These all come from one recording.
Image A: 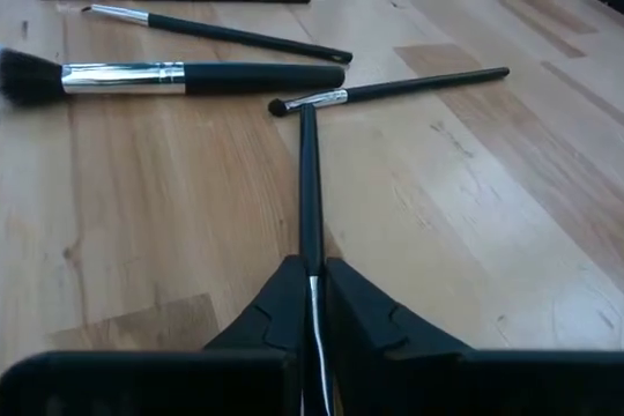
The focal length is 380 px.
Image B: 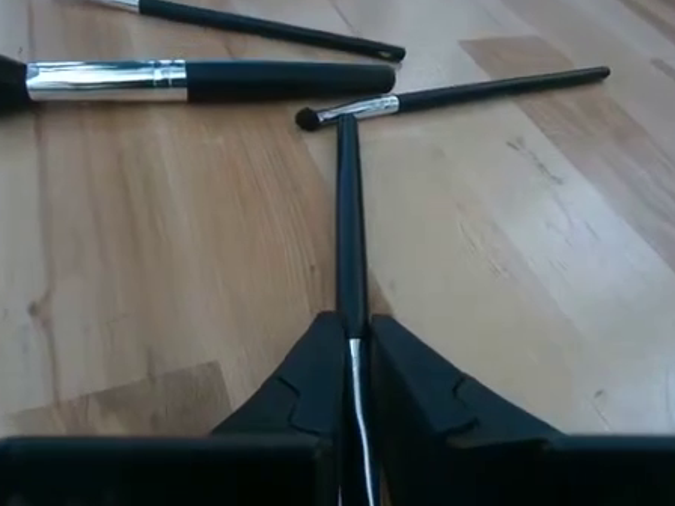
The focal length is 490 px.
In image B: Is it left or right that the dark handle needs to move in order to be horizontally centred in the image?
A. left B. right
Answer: B
